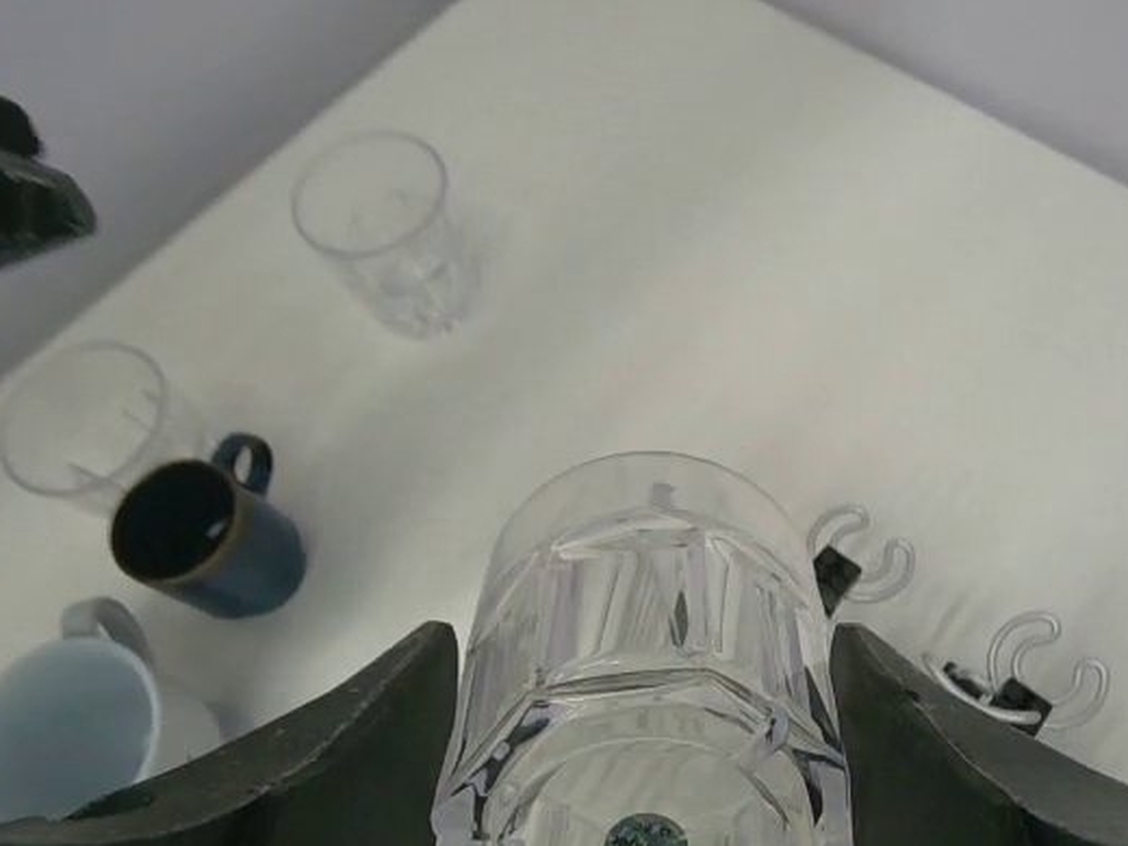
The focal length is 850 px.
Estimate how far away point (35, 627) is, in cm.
46.2
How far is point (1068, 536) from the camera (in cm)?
43.6
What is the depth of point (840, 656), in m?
0.138
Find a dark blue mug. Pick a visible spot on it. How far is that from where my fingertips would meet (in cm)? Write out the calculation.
Where the fingertips would meet: at (648, 641), depth ≈ 14.9 cm
Dark blue mug: at (200, 534), depth ≈ 42.2 cm
Forward = object depth − fingertip depth = 42.2 − 14.9 = 27.3 cm
Right of the fingertips ≈ -23.1 cm
Down from the fingertips ≈ -1.6 cm
Distance = √(forward² + right² + down²) = √(27.3² + (-23.1)² + (-1.6)²) = 35.8 cm
